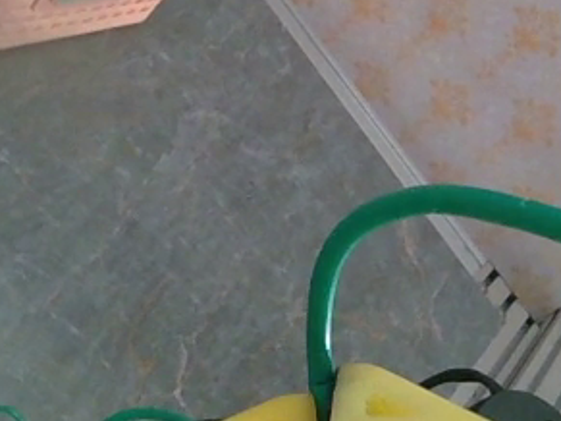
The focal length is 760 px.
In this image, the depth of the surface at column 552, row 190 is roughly 76.1 centimeters.
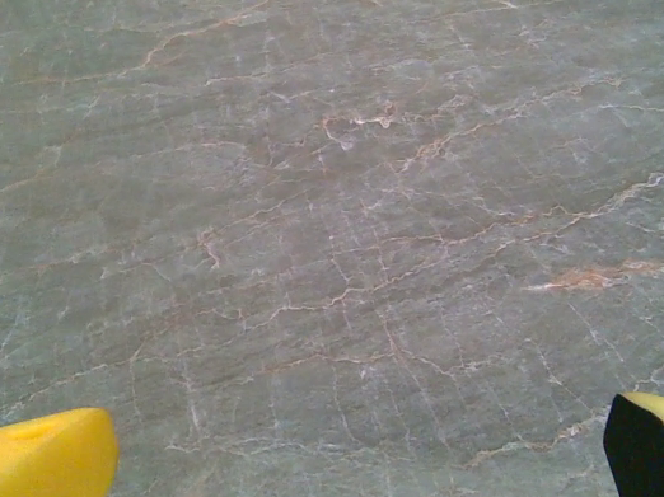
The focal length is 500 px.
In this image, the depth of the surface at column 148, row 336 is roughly 19.6 centimeters.
